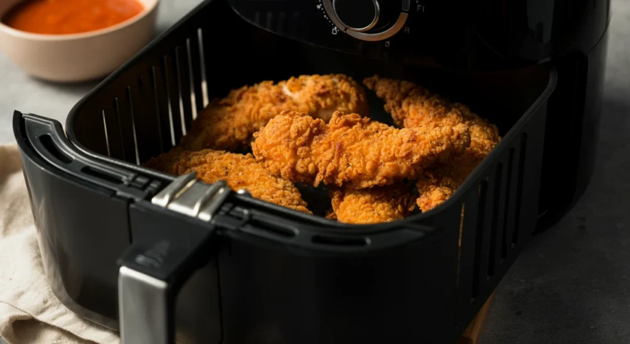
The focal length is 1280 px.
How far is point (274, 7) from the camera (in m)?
0.825
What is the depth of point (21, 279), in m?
0.792
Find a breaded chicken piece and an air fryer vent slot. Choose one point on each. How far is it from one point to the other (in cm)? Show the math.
Breaded chicken piece: at (351, 149), depth ≈ 75.1 cm
Air fryer vent slot: at (339, 240), depth ≈ 62.0 cm
Gap across the image ≈ 4.8 cm
Depth gap = 75.1 - 62.0 = 13.1 cm
Total distance = √(gap across the image² + depth gap²) = √(4.8² + 13.1²) = 14.0 cm
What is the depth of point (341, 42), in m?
0.808
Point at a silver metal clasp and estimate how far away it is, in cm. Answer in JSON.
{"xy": [192, 196], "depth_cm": 64.2}
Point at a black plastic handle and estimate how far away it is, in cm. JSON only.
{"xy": [155, 286], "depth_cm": 59.9}
